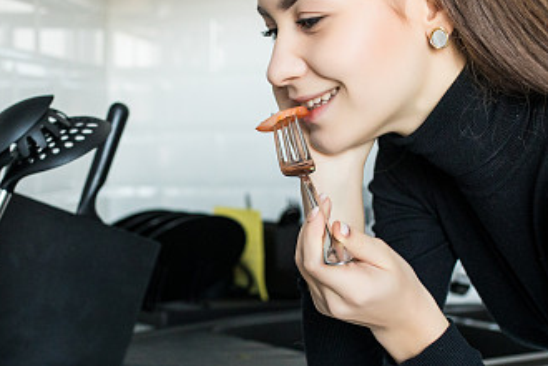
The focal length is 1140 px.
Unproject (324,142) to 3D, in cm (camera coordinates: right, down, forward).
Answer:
(5, -4, 110)

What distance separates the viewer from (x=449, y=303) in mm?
1985

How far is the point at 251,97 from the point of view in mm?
2237

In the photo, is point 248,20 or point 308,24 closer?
point 308,24

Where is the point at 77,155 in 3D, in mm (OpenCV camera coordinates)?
(-208, -29, 1197)

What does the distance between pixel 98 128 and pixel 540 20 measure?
0.47 meters

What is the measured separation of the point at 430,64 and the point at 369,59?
72 millimetres

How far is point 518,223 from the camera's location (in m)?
1.09

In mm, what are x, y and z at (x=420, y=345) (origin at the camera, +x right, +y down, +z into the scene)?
(117, 129, 916)

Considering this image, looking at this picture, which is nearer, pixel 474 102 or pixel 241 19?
pixel 474 102

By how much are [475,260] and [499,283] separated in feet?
0.11

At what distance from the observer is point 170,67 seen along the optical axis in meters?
2.25

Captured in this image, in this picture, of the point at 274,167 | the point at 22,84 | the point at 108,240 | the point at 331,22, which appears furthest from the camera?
the point at 274,167

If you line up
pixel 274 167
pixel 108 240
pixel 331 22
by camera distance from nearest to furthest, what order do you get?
1. pixel 331 22
2. pixel 108 240
3. pixel 274 167

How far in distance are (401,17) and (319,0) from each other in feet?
0.25

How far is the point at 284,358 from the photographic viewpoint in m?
1.59

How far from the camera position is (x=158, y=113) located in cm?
225

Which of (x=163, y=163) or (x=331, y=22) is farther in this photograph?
(x=163, y=163)

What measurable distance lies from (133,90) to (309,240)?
1.42 meters

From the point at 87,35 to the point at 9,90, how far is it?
41cm

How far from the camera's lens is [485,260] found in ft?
3.95

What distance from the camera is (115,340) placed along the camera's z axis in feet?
4.46

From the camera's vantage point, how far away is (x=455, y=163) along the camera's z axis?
1.11m
